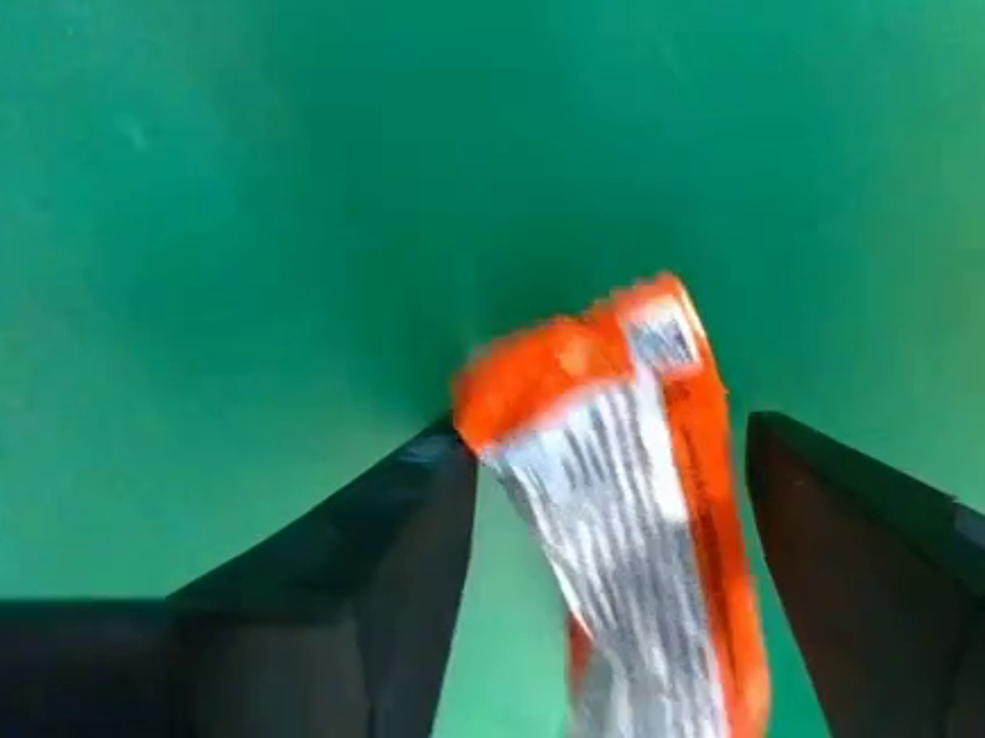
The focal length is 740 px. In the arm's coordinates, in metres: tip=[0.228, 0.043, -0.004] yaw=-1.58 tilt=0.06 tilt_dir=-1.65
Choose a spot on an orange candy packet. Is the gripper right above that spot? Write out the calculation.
Orange candy packet: at (619, 487)
Where the gripper would land: (629, 452)
Offset right in the image ≈ -0.004 m
Offset up in the image ≈ 0.005 m, ignoring height (the point only appears below the landing spot because of the viewpoint)
Image right, in the arm's axes = (cos(yaw), sin(yaw)) = (cos(-1.58), sin(-1.58)) = (-0.009, -1.000)
Image up, in the arm's axes = (-sin(yaw), cos(yaw)) = (1.000, -0.009)
Move = offset right × image right + offset up × image up = -0.004 × (-0.009, -1.000) + 0.005 × (1.000, -0.009) = (0.005, 0.004) m
New position = tip + move = (0.228, 0.043) + (0.005, 0.004) = (0.233, 0.047) m
Distance to move = √(0.005² + 0.004²) = 0.006 m
Lined up (within 0.02 m)? 0.006 < 0.02, so yes
